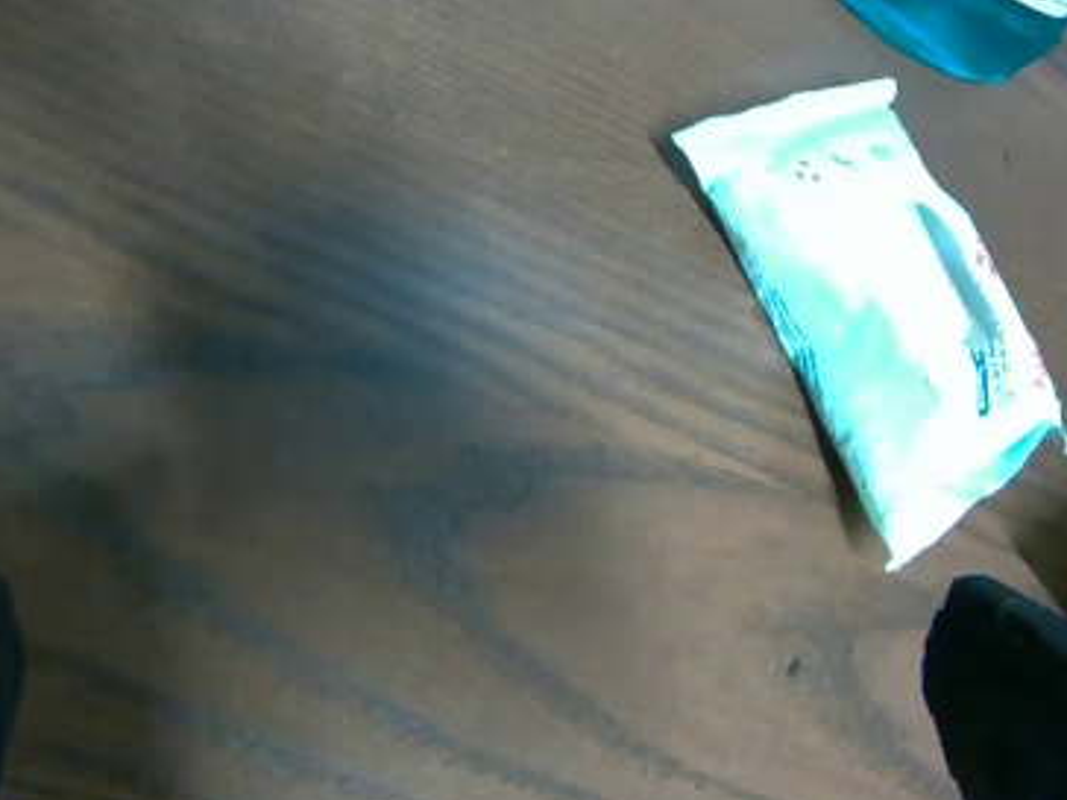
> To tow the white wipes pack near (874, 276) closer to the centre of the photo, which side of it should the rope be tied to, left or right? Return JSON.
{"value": "left"}
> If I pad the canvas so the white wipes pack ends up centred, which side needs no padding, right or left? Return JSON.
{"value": "left"}
